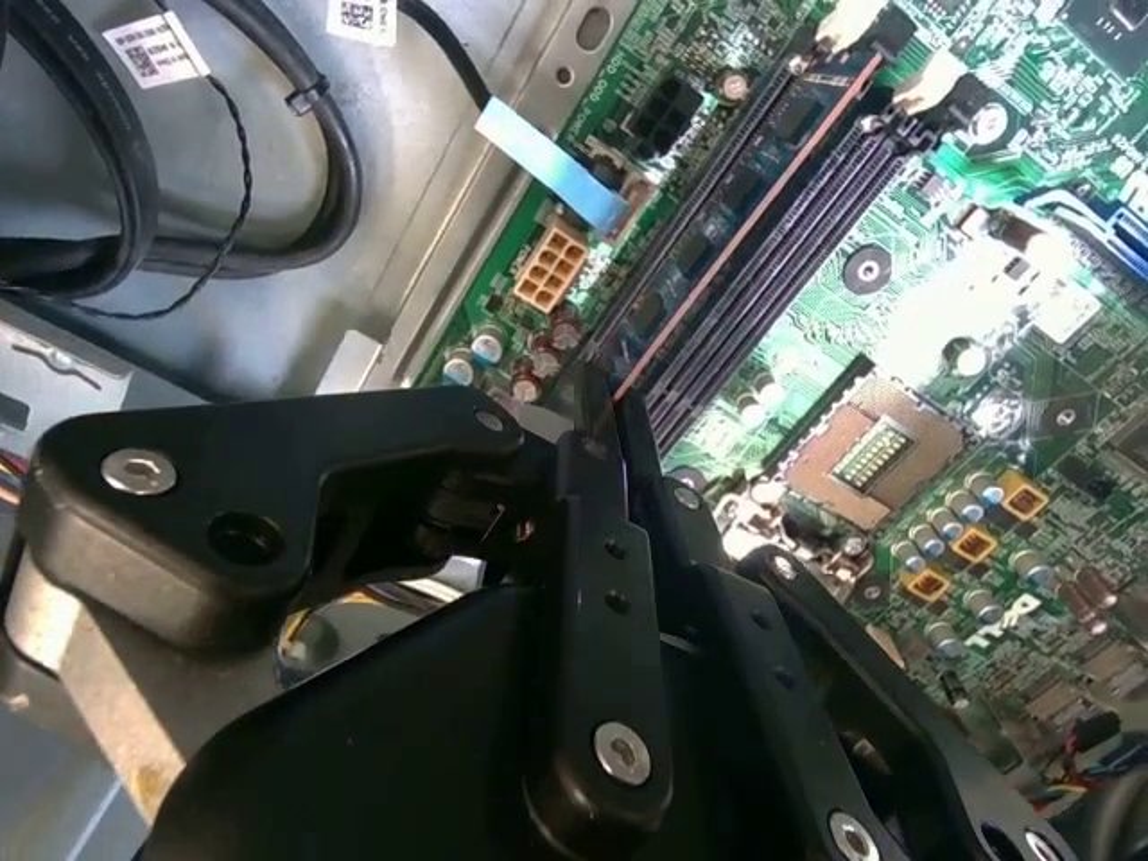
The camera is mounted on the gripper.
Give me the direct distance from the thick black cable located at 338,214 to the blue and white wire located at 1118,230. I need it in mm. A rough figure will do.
184 millimetres
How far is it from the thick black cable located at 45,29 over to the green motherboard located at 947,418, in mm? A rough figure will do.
221 millimetres
